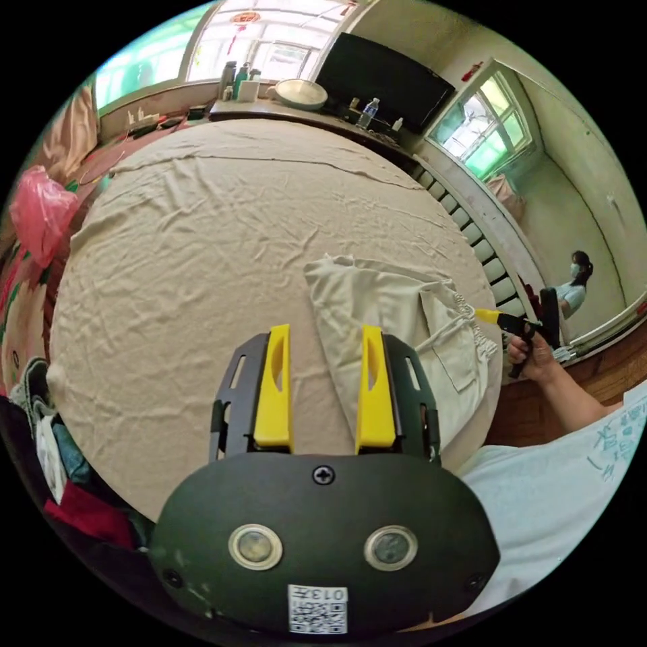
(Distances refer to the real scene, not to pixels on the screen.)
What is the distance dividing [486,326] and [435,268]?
0.855 feet

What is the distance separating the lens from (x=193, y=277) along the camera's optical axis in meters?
0.203

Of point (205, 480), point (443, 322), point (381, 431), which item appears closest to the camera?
point (205, 480)

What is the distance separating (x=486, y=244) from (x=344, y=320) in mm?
1217

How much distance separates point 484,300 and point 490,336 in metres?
0.149

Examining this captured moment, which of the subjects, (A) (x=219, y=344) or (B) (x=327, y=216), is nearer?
(A) (x=219, y=344)

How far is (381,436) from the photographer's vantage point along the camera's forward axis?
63mm

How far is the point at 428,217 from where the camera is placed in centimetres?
56.9

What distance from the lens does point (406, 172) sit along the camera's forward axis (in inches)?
42.11

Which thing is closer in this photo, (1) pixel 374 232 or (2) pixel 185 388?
(2) pixel 185 388

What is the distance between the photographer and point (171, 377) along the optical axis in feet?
0.519

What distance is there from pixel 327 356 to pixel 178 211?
0.336 metres

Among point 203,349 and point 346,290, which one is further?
point 346,290

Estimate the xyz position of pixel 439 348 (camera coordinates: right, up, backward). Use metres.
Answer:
(0.179, -0.030, -0.268)

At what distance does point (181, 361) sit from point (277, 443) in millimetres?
175

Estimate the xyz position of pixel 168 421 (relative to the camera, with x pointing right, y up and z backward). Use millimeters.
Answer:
(-164, -95, -141)

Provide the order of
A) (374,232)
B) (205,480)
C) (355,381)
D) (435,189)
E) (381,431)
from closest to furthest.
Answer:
(205,480) → (381,431) → (355,381) → (374,232) → (435,189)

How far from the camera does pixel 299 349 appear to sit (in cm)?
22.6

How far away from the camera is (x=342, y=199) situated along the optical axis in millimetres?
383

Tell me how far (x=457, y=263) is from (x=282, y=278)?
1.867 ft

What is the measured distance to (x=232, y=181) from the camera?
0.283 meters

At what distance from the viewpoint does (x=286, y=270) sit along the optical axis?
0.257 m

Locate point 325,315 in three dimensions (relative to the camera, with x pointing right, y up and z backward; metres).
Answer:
(-0.002, 0.017, -0.225)
